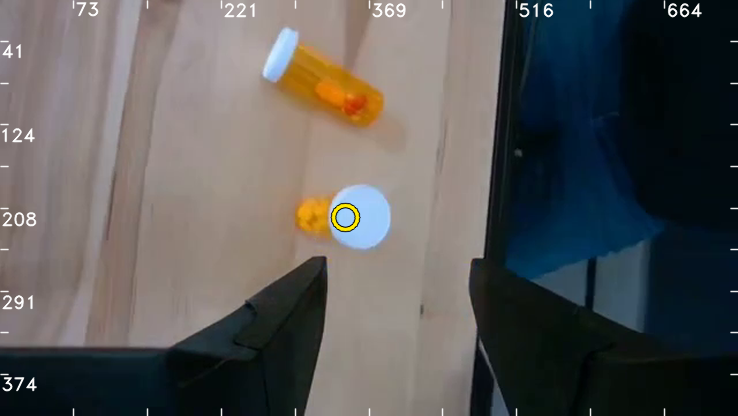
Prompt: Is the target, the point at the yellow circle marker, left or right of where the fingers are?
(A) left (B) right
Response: (A) left

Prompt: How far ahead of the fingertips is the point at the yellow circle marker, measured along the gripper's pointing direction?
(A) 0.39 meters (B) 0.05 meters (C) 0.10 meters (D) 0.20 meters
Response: (B) 0.05 meters

